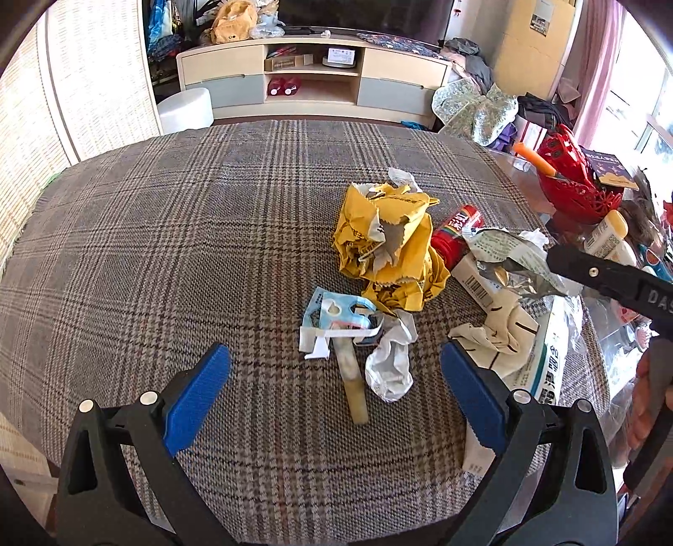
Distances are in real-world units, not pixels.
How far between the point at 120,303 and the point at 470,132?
153.4 cm

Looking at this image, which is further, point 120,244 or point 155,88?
point 155,88

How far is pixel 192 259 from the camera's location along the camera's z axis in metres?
0.216

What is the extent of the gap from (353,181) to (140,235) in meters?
0.260

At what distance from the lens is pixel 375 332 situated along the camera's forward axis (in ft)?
0.539

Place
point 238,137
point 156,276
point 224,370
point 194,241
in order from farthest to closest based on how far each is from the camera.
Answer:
point 238,137, point 194,241, point 156,276, point 224,370

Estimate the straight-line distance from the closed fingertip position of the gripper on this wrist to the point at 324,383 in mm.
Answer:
61

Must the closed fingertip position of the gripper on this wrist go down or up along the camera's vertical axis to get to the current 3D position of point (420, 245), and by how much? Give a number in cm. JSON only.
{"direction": "up", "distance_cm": 5.0}

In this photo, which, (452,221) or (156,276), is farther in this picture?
(452,221)

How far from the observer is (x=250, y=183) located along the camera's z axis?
28.2 cm

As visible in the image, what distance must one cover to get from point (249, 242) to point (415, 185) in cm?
17.9

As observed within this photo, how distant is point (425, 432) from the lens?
0.155 m

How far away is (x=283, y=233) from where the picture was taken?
0.799 ft

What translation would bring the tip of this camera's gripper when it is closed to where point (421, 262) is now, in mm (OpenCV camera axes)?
(50, -40, 17)

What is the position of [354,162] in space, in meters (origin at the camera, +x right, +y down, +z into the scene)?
(0.024, -0.146, 0.326)

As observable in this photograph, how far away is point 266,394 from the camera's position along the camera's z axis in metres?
0.162

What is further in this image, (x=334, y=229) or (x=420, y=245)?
(x=334, y=229)

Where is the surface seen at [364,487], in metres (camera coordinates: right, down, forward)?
(0.019, 0.147, 0.130)

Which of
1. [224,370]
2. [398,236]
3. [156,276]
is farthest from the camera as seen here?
[156,276]

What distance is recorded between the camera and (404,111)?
4.082 ft

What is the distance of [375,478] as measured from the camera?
0.441ft

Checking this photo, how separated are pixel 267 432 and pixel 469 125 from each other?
5.047 ft

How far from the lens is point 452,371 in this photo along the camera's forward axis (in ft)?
0.309

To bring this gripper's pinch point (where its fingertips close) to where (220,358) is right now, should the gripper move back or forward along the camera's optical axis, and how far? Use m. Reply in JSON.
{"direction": "back", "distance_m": 0.031}

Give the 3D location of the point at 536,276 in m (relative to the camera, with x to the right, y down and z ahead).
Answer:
(0.165, 0.005, 0.169)

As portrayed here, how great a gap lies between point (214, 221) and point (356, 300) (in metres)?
0.174

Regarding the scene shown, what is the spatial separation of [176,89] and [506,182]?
6.000 feet
